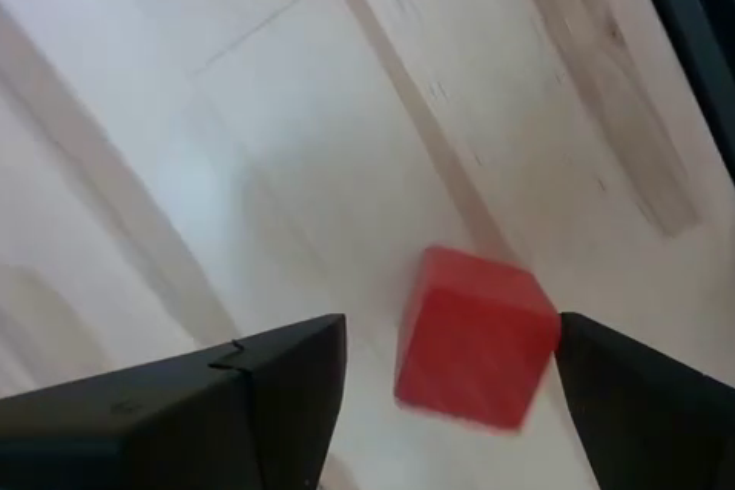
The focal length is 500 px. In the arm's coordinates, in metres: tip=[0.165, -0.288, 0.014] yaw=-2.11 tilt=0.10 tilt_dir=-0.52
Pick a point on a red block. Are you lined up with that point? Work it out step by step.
Red block: pixel (474, 338)
Where the gripper would land: (453, 337)
Offset right in the image: about 0.003 m
Offset up in the image: about 0.004 m
Image right, in the arm's axes = (cos(yaw), sin(yaw)) = (cos(-2.11), sin(-2.11)) = (-0.513, -0.858)
Image up, in the arm's axes = (-sin(yaw), cos(yaw)) = (0.858, -0.513)
Move = offset right * image right + offset up * image up = 0.003 * (-0.513, -0.858) + 0.004 * (0.858, -0.513) = (0.002, -0.005) m
Target = tip + move = (0.165, -0.288) + (0.002, -0.005) = (0.167, -0.293) m
Length of the move = sqrt(0.002^2 + (-0.005)^2) = 0.005 m
Lined up (within 0.02 m)? 0.005 < 0.02, so yes
